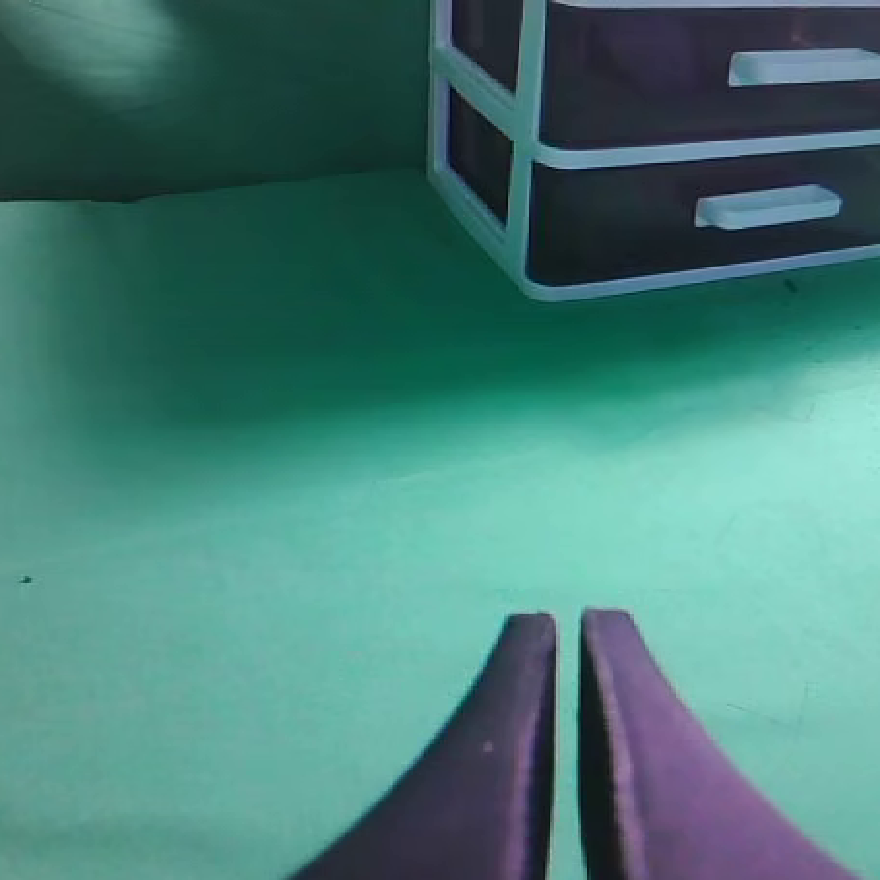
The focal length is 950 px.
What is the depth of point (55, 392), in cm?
47.8
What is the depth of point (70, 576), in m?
0.381
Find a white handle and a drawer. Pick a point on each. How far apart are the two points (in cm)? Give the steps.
White handle: at (820, 66), depth ≈ 61.0 cm
Drawer: at (605, 223), depth ≈ 61.9 cm
Offset across the image ≈ 16.7 cm
Depth offset = 61.9 - 61.0 = 0.9 cm
Straight-line distance = sqrt(offset across the image^2 + depth offset^2) = sqrt(16.7^2 + 0.9^2) = 16.7 cm
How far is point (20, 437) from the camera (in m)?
0.446
